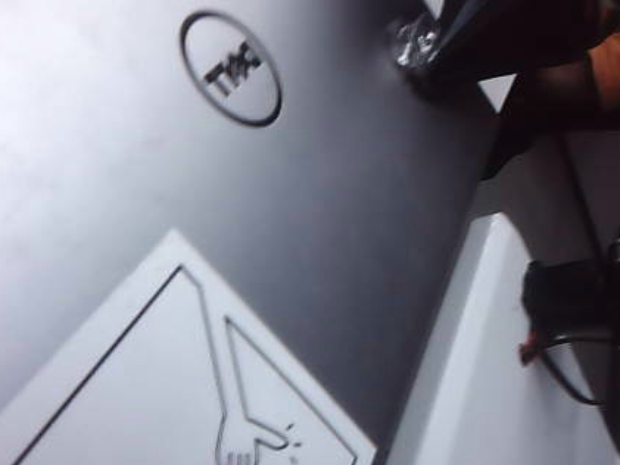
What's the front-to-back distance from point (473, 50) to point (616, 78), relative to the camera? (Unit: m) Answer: The gap is 0.730 m.
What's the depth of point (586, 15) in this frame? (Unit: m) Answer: The camera is 0.305 m from point (586, 15).
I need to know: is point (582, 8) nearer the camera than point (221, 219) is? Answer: No.
